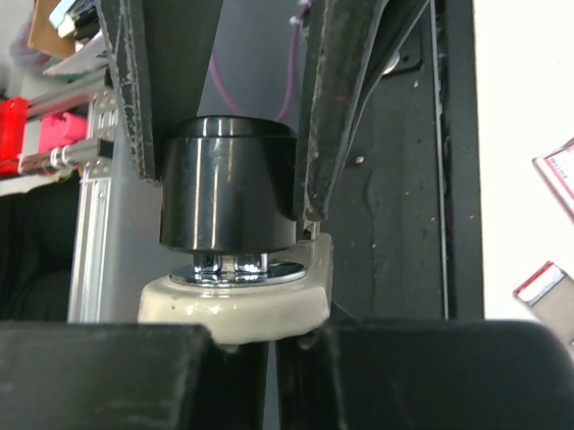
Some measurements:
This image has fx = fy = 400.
Please determine how far apart the spot at pixel (294,61) and the spot at pixel (282,32) are. (in centimeters) Leave out the unit.
4.8

Please determine how far apart the spot at pixel (187,288) and the spot at pixel (142,15) are. (in centimeters) Leave out the unit.
4.6

Please determine how far apart the spot at pixel (543,250) and the spot at pixel (271,318) are. (in centimeters) Leave out the unit.
33.2

What's the depth to the spot at pixel (294,61), in centimeters? Leave out the unit.
48.1

Would you say the spot at pixel (142,15) lies more than 3 cm from where the camera is?
yes

If I'm looking through this camera, how far away is the spot at pixel (187,288), in centimeters? Leave out the unit.
7.1

